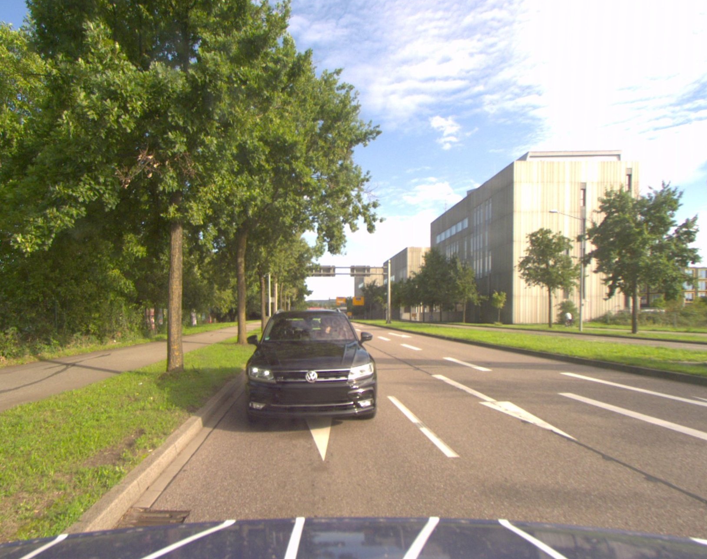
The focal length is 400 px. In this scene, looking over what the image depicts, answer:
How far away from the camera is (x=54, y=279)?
11.2m

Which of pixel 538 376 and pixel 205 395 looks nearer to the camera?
pixel 205 395

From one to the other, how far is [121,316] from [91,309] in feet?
10.9

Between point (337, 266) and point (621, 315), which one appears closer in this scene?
point (337, 266)

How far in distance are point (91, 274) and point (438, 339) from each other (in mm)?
17462

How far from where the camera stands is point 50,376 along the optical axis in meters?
8.60

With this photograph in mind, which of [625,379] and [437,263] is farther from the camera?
[437,263]

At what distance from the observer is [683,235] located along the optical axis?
30.8 meters

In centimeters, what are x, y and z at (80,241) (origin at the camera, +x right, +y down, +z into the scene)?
(-688, -96, 920)

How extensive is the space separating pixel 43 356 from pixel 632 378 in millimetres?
15724

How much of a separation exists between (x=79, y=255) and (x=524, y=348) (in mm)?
15665

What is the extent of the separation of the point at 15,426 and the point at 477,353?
563 inches

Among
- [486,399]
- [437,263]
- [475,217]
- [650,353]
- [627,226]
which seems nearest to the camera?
[486,399]

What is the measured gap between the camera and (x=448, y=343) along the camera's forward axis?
66.5ft

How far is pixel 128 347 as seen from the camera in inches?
613

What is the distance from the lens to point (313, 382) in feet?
15.7

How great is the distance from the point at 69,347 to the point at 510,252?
60055mm

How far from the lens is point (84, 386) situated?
779 cm

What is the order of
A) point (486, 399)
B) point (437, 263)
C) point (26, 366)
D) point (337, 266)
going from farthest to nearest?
1. point (437, 263)
2. point (337, 266)
3. point (26, 366)
4. point (486, 399)

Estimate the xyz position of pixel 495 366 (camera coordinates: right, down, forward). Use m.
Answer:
(4.03, 2.58, 12.04)

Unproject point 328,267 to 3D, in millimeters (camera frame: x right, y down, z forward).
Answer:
(-3168, -1235, 43920)

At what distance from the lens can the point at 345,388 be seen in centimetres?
496

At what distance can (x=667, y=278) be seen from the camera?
93.2ft
